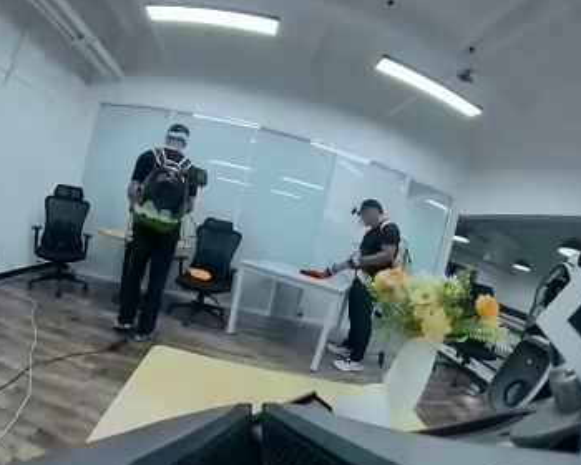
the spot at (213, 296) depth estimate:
9.1 ft
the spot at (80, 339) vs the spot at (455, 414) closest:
the spot at (80, 339)
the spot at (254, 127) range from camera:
9.9 ft
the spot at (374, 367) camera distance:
7.2 ft
